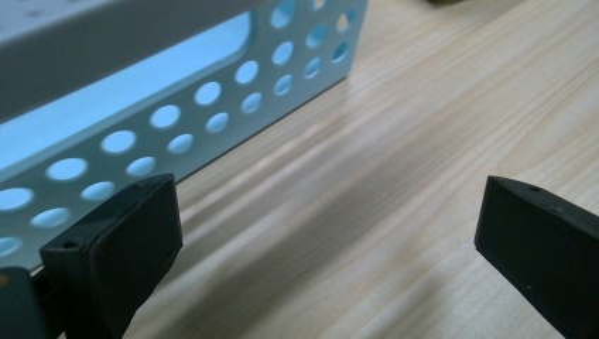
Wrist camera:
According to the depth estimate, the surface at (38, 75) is 6 centimeters from the camera.
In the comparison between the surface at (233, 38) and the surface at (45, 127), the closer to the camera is the surface at (45, 127).
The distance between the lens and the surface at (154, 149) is 10 centimeters.
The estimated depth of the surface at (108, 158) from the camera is 9 centimeters.
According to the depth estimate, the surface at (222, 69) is 10 centimeters from the camera.
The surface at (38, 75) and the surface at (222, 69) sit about 5 centimeters from each other.
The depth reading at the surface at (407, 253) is 11 centimeters.
